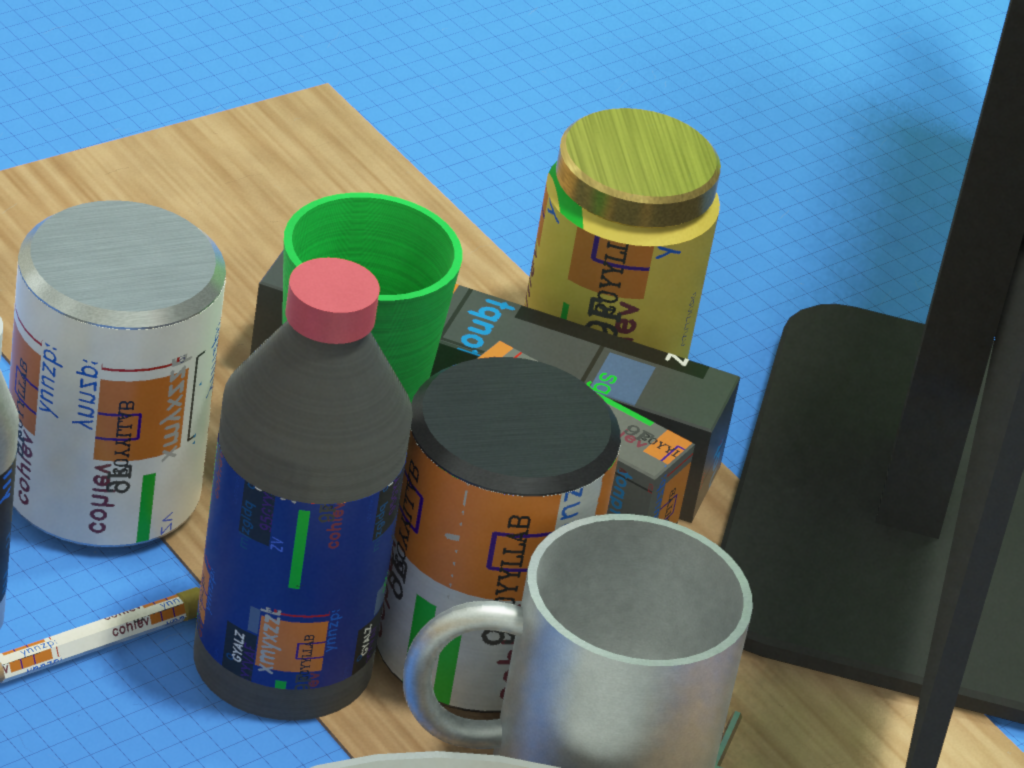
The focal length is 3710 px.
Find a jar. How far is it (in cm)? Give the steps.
Location: (628, 227)
Edge pixels: (603, 331), (650, 111)
Apparent size = sqrt((650 - 603)^2 + (331 - 111)^2) = 225 px
Actual size ≈ 8.9 cm
Distance = focal length * actual size / apparent size = 3710 * 8.9 / 225 = 146.8 cm
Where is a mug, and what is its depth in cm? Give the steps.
Location: (590, 688)
Edge pixels: (445, 611), (737, 667)
Apparent size = sqrt((737 - 445)^2 + (667 - 611)^2) = 297 px
Actual size ≈ 9.9 cm
Distance = focal length * actual size / apparent size = 3710 * 9.9 / 297 = 123.7 cm
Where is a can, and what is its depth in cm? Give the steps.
Location: (114, 371)
Edge pixels: (101, 547), (126, 201)
Apparent size = sqrt((126 - 101)^2 + (547 - 201)^2) = 347 px
Actual size ≈ 12.7 cm
Distance = focal length * actual size / apparent size = 3710 * 12.7 / 347 = 135.8 cm
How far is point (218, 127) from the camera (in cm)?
158.8
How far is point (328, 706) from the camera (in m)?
1.310
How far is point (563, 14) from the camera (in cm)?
170.0
